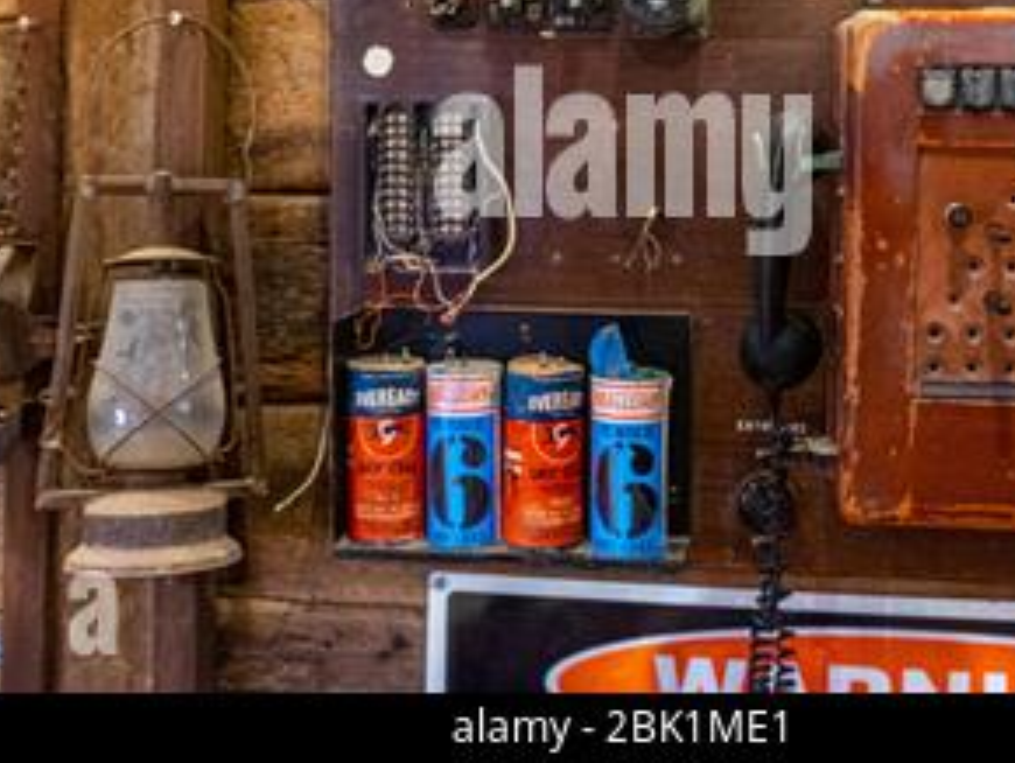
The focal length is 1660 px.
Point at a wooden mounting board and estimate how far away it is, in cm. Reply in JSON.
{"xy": [743, 54], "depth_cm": 140.6}
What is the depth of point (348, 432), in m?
1.41
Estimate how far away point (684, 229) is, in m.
1.41
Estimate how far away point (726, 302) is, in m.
1.41
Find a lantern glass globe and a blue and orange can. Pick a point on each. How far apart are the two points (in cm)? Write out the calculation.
Lantern glass globe: pixel (159, 379), depth ≈ 131.7 cm
Blue and orange can: pixel (544, 453), depth ≈ 136.1 cm
Gap in the image plane ≈ 31.1 cm
Depth gap = 136.1 - 131.7 = 4.4 cm
Total distance = sqrt(gap in the image plane^2 + depth gap^2) = sqrt(31.1^2 + 4.4^2) = 31.4 cm
